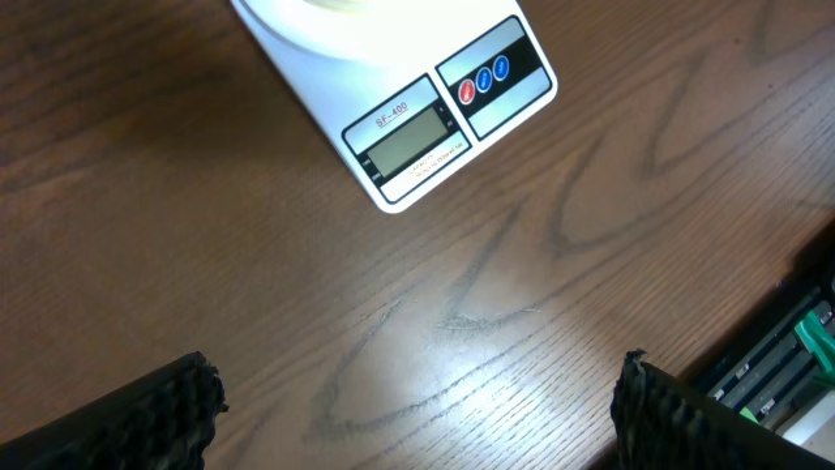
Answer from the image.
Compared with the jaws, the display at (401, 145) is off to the left.
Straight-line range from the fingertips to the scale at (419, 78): 8.4 inches.
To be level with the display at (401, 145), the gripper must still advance 7.6 inches.
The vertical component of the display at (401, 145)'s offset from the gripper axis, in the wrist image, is 0.2 inches up.
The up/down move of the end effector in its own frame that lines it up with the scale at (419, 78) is 1.7 inches up.
